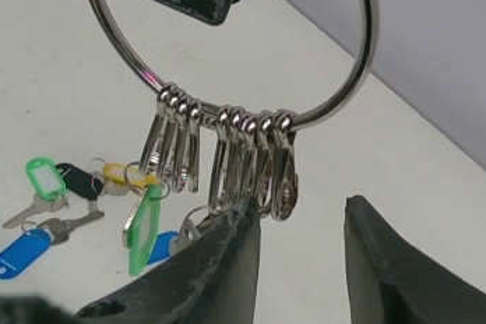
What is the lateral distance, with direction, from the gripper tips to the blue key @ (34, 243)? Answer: Around 0.210 m to the left.
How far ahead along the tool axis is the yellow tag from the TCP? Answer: Something like 0.211 m.
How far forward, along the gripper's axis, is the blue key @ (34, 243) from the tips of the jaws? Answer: About 0.123 m along the axis.
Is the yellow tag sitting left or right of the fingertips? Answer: left
